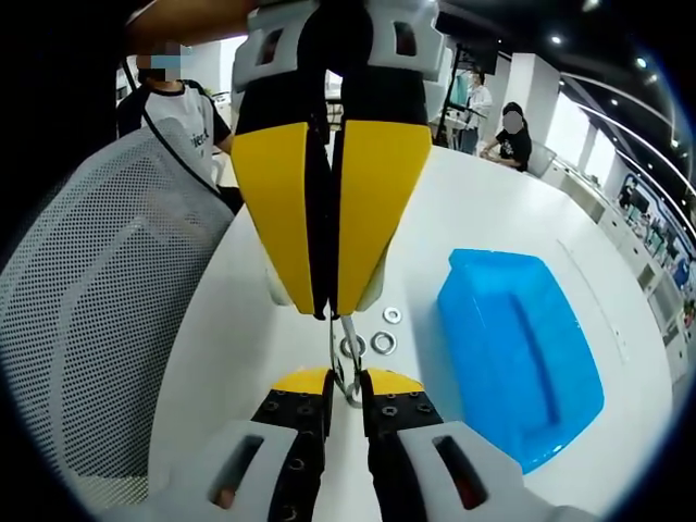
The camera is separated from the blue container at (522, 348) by 6.2 inches.
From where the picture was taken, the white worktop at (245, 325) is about 6.3 inches away.
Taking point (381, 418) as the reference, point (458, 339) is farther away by 3.4 inches.
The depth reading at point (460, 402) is 5.1 inches.
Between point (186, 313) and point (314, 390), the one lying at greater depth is point (186, 313).
